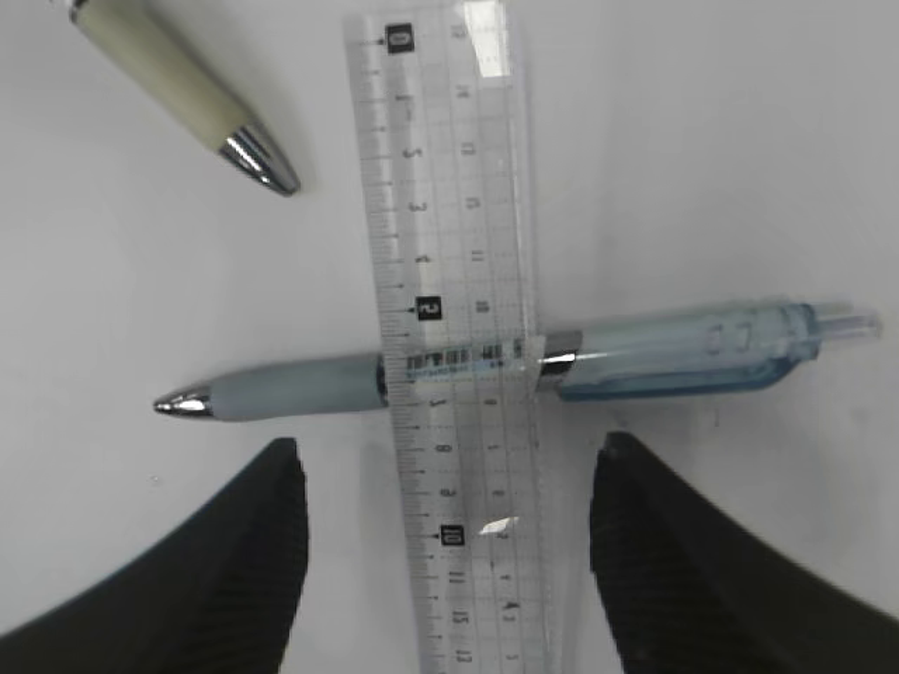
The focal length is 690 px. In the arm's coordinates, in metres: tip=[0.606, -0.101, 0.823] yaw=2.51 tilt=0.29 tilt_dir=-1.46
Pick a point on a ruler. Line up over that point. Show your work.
Ruler: at (436, 73)
Where the gripper would land: (464, 410)
Gap right in the image ≈ -0.006 m
Gap up in the image ≈ 0.065 m
Image right, in the arm's axes = (cos(yaw), sin(yaw)) = (cos(2.51), sin(2.51)) = (-0.807, 0.590)
Image up, in the arm's axes = (-sin(yaw), cos(yaw)) = (-0.590, -0.807)
Move = gap right × image right + gap up × image up = -0.006 × (-0.807, 0.590) + 0.065 × (-0.590, -0.807) = (-0.034, -0.056) m
Goal = tip + move = (0.606, -0.101) + (-0.034, -0.056) = (0.572, -0.157) m
Distance to move = √((-0.034)² + (-0.056)²) = 0.066 m
Lined up before moving (within 0.02 m)? 0.066 ≥ 0.02, so no
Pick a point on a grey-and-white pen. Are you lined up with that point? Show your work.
Grey-and-white pen: at (122, 28)
Where the gripper would land: (464, 410)
Gap right in the image ≈ -0.070 m
Gap up in the image ≈ 0.076 m
Image right, in the arm's axes = (cos(yaw), sin(yaw)) = (cos(2.51), sin(2.51)) = (-0.807, 0.590)
Image up, in the arm's axes = (-sin(yaw), cos(yaw)) = (-0.590, -0.807)
Move = gap right × image right + gap up × image up = -0.070 × (-0.807, 0.590) + 0.076 × (-0.590, -0.807) = (0.012, -0.103) m
Goal = tip + move = (0.606, -0.101) + (0.012, -0.103) = (0.618, -0.204) m
Distance to move = √(0.012² + (-0.103)²) = 0.104 m
Lined up (within 0.02 m)? 0.104 ≥ 0.02, so no
